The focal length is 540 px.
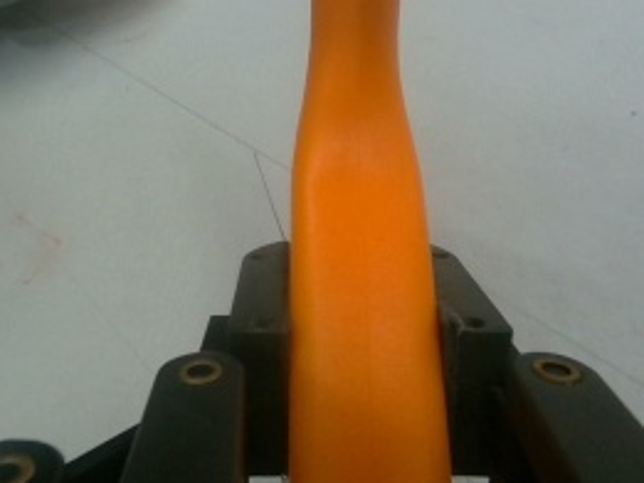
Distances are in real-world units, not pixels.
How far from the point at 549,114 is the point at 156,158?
0.165 meters

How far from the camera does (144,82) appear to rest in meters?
0.280

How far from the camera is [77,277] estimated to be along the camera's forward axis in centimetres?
21.9

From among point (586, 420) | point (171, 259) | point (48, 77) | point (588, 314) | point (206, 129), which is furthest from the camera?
point (48, 77)

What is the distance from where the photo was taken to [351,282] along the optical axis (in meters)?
0.084

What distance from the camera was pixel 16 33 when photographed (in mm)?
351

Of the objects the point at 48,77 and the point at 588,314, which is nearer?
the point at 588,314

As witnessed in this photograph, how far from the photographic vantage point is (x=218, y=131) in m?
0.243

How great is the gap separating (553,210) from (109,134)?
20.6cm

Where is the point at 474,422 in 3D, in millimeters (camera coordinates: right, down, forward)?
(22, 27, 79)

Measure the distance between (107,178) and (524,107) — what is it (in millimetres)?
182

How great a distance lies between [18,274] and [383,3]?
0.665ft

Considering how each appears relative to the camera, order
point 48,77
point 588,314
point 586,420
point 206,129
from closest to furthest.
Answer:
point 586,420 < point 588,314 < point 206,129 < point 48,77

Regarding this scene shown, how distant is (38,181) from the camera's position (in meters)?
0.260

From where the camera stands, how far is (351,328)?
0.265 feet

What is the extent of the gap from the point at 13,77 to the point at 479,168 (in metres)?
0.286

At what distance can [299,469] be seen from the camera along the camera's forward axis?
0.074 m

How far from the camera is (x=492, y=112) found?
0.207m

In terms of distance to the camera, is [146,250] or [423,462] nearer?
[423,462]

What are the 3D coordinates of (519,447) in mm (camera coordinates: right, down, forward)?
(26, 27, 70)

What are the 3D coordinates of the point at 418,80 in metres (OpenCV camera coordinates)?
(0.040, -0.067, 0.226)

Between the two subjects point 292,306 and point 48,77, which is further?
point 48,77
